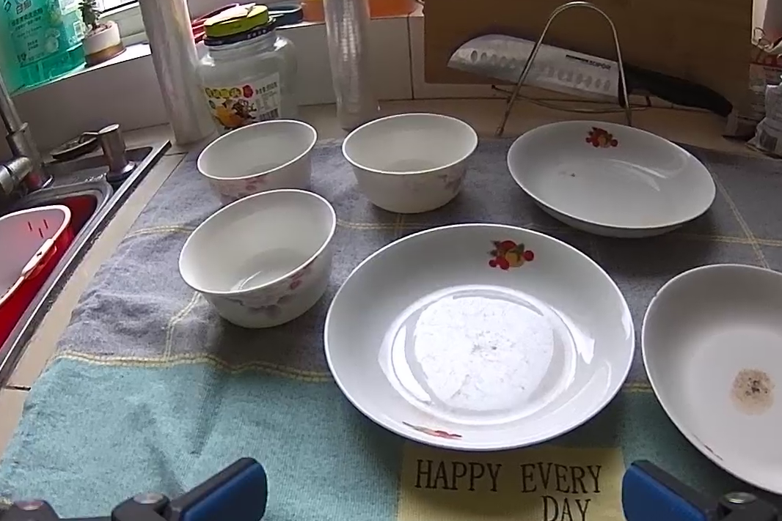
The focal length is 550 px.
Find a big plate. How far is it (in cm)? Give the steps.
Location: (470, 336)
Opposite edges: (324, 337), (633, 337)
Span in the image = 633 - 324 = 309 px
Physical span ≈ 18.0 cm
Distance from the camera = focal length · physical span / span in the image = 550 · 18.0 / 309 = 32.0 cm
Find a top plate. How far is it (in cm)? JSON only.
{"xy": [604, 178], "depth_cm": 47.6}
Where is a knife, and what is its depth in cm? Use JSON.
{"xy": [490, 56], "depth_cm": 50.2}
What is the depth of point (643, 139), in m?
0.486
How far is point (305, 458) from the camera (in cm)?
29.5
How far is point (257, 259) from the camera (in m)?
0.388
